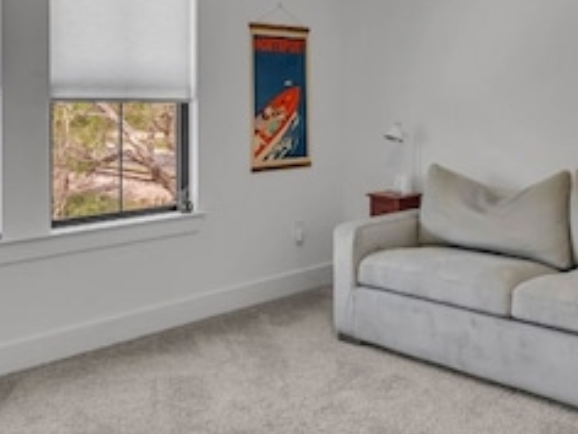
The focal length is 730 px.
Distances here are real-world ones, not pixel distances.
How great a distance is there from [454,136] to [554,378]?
1.82 m

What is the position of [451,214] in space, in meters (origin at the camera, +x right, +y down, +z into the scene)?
(0.91, -0.03, 4.07)

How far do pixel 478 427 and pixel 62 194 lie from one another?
2384 mm

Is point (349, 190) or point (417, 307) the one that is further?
point (349, 190)

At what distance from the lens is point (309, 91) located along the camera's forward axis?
5014mm

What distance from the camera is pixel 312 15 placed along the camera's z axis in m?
4.94

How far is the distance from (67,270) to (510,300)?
2.23 m

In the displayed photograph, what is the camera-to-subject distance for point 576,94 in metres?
3.95

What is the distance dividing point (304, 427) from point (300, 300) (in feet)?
6.04

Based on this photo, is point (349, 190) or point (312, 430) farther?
point (349, 190)

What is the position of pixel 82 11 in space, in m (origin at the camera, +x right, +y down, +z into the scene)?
(-1.09, -1.10, 3.81)

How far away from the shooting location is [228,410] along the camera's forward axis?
3.25 metres

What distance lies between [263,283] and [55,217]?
4.77 feet

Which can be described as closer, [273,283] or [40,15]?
[40,15]

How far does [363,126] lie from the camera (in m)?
5.12

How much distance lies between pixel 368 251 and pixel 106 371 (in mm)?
1469

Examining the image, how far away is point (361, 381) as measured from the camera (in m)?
3.54

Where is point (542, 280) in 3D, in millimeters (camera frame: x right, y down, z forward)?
(1160, 276, 3356)

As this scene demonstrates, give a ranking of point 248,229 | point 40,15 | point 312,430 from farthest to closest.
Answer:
point 248,229
point 40,15
point 312,430

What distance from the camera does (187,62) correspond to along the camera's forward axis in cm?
432

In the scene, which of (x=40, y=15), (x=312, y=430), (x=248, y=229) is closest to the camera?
(x=312, y=430)

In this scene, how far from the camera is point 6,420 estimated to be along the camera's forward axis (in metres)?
3.21

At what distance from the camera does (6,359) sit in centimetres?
372
